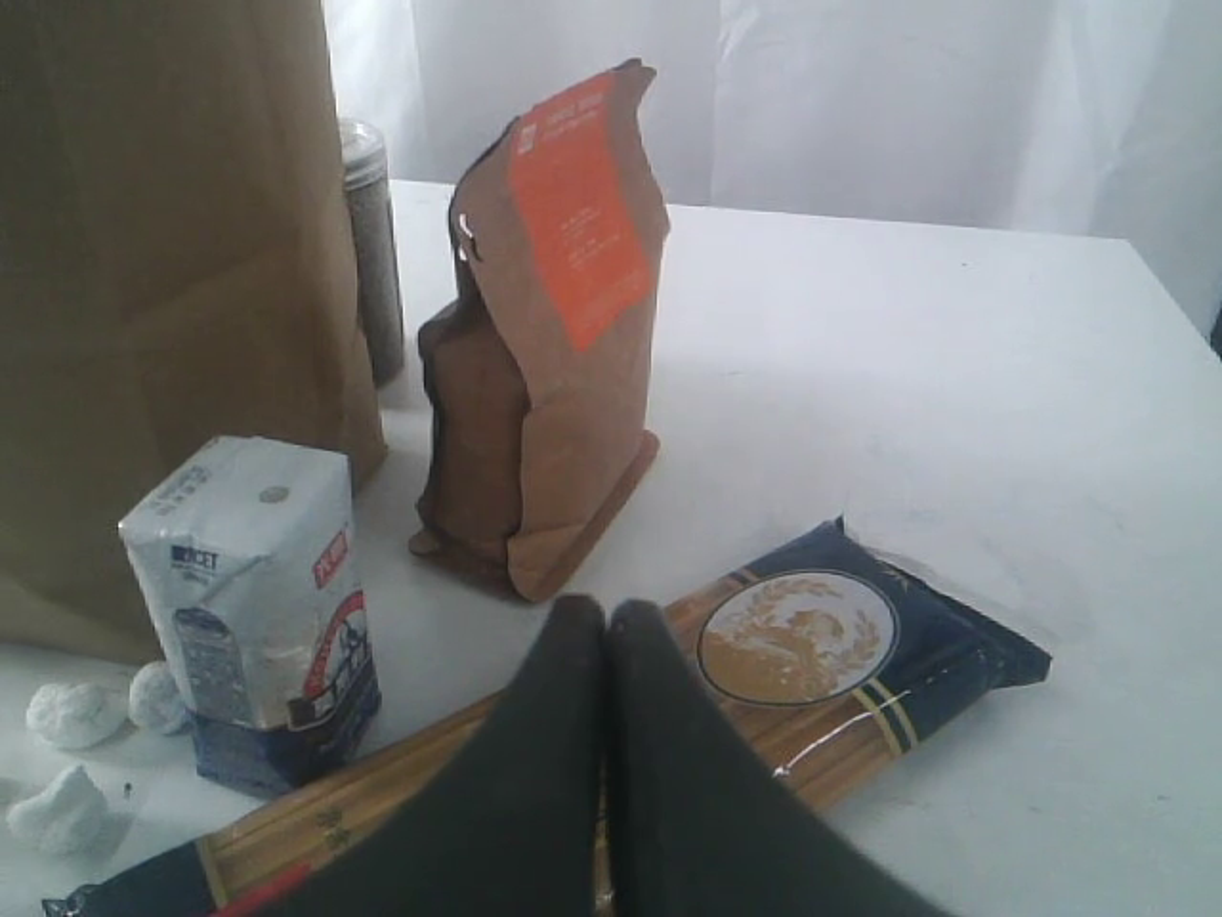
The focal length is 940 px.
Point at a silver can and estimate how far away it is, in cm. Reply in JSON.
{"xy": [373, 249], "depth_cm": 46.9}
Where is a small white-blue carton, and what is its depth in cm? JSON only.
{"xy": [256, 612], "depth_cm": 24.6}
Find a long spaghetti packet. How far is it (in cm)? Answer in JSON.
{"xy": [841, 658], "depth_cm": 31.0}
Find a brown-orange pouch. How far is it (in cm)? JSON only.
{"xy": [545, 325], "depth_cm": 31.9}
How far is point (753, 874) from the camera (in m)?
0.064
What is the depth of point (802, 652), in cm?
31.3
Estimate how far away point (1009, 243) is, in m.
0.685
